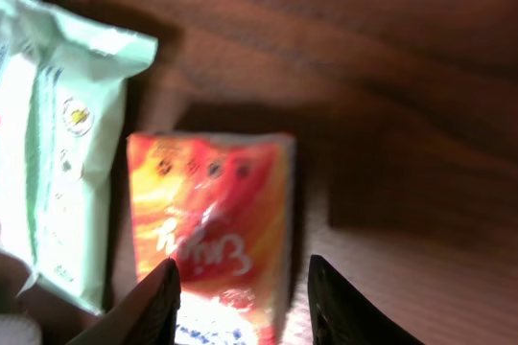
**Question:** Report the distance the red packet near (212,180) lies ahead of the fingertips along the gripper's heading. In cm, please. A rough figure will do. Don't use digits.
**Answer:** one centimetre

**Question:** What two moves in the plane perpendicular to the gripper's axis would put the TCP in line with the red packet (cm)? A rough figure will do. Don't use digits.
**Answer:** left one centimetre, then up three centimetres

